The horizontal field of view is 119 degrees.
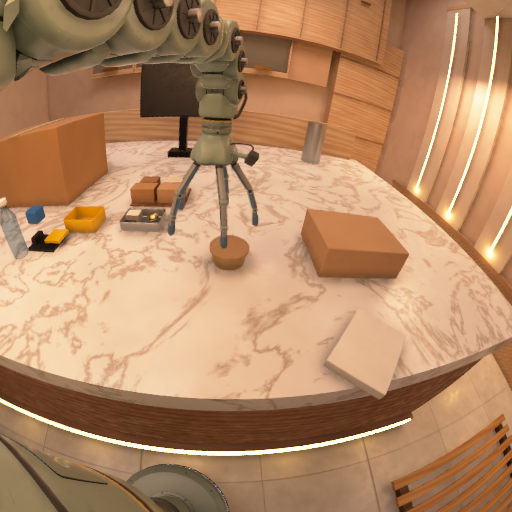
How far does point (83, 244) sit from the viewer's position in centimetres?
63.4

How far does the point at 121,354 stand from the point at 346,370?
16.83 inches

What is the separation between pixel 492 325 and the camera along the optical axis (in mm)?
548

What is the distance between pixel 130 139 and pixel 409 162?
359.4cm

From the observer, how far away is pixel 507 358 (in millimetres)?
1288

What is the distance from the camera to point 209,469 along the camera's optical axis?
0.868 metres

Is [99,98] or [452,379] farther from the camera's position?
[99,98]

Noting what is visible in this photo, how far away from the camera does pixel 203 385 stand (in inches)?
14.99

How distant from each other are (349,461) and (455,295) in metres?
1.026

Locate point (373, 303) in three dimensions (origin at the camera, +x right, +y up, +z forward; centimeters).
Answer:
(31.2, -12.6, 59.5)

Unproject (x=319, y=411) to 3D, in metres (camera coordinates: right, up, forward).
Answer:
(0.196, -0.481, 0.639)

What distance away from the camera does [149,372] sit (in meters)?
0.380

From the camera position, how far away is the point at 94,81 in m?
2.637

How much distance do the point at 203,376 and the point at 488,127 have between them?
3.161 meters

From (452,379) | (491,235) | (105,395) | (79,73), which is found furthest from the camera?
(79,73)

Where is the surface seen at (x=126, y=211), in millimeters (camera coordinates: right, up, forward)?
(-480, 165, 816)

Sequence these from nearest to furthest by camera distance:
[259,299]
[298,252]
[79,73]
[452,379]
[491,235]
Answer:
[259,299], [298,252], [452,379], [491,235], [79,73]

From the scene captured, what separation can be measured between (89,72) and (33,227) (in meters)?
3.846

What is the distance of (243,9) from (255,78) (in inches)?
44.29

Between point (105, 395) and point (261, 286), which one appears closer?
point (105, 395)

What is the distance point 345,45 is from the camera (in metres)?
2.428

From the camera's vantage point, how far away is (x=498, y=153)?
1.471m

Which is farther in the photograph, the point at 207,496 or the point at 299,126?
the point at 299,126
